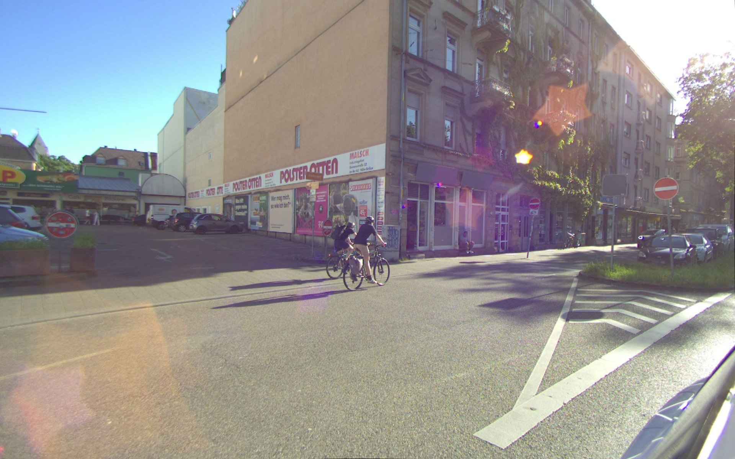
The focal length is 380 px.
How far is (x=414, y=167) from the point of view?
1647 cm

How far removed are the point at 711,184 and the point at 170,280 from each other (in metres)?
93.1

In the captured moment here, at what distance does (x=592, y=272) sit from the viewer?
39.1 feet

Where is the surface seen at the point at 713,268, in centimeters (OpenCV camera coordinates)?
(1027, 122, 1113)

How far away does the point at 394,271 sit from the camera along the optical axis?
12.5 m

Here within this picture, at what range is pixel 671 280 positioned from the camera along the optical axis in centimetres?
1017

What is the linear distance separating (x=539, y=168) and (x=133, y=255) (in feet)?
73.6

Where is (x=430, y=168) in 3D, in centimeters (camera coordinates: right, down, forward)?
(300, -241, 1691)

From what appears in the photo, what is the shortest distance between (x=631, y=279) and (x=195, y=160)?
4668cm

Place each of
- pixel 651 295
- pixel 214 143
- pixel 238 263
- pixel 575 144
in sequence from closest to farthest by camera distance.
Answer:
pixel 651 295
pixel 238 263
pixel 575 144
pixel 214 143

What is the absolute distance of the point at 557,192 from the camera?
1012 inches

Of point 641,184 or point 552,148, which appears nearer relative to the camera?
point 552,148

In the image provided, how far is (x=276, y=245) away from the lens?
769 inches

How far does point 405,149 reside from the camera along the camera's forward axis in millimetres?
16085

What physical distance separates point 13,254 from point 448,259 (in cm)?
1372

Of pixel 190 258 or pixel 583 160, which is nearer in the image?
pixel 190 258

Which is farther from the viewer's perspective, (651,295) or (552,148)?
(552,148)

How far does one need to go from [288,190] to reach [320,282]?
13.5 meters

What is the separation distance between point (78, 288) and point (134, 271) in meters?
2.43

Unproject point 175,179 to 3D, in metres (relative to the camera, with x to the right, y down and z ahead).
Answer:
(-25.24, -5.97, 51.14)

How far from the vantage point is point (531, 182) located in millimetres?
23690

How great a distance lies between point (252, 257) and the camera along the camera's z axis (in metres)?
14.8

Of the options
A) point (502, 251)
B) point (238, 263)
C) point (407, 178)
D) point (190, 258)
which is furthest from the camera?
point (502, 251)
